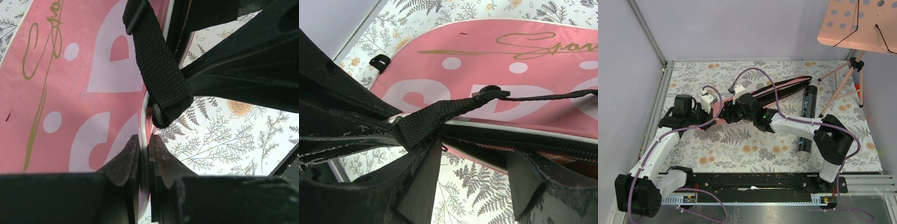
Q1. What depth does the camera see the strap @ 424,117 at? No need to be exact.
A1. 13 cm

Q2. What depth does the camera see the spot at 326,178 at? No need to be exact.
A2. 40 cm

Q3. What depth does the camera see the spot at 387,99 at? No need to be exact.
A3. 22 cm

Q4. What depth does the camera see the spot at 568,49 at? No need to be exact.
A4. 23 cm

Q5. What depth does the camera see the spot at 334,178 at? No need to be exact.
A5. 40 cm

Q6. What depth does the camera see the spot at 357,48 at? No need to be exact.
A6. 45 cm

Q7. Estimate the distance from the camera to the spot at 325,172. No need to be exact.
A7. 41 cm

